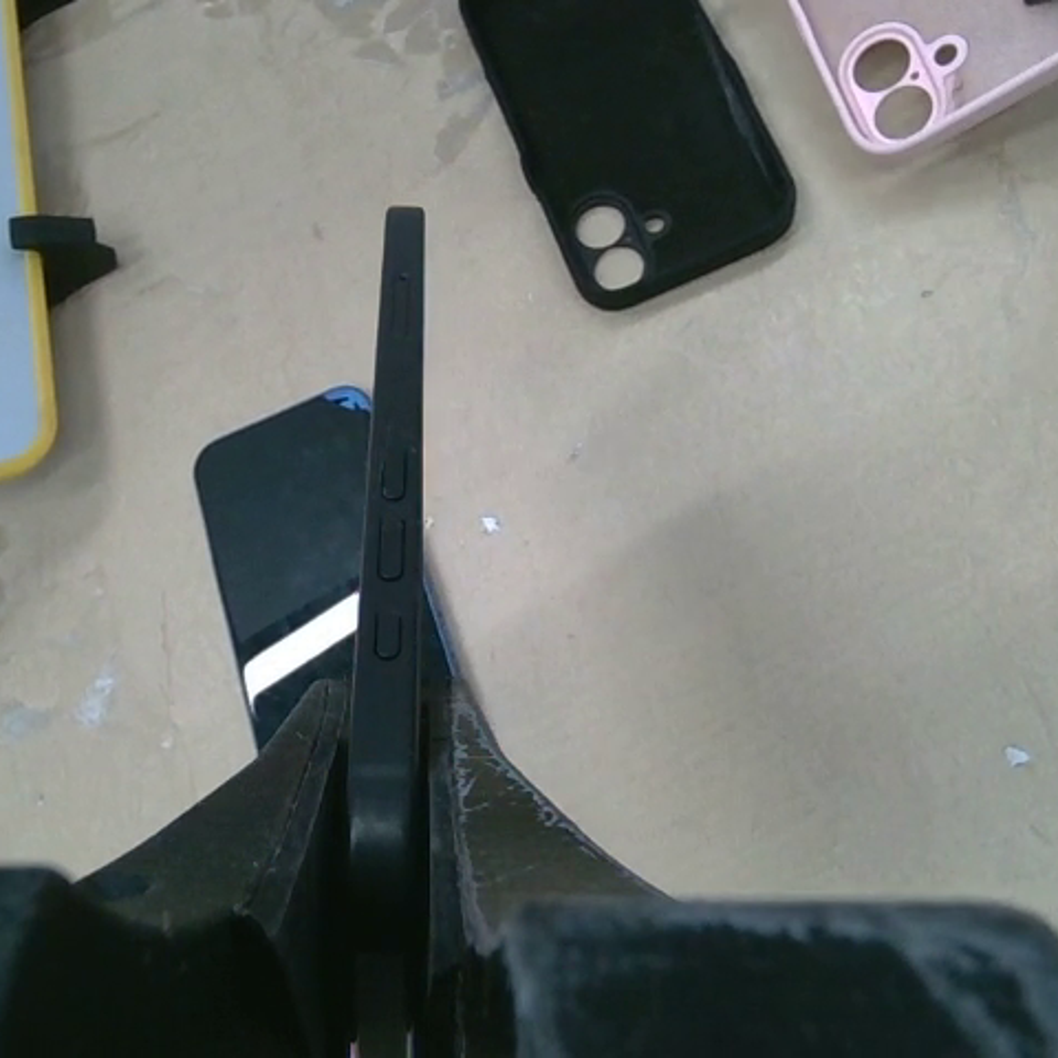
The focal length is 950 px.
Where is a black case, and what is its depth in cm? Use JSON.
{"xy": [618, 87], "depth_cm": 33.1}
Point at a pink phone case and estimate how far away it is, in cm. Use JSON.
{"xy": [931, 65], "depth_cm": 28.3}
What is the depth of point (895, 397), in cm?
28.5
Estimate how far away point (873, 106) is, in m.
0.295
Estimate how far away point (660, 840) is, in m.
0.276
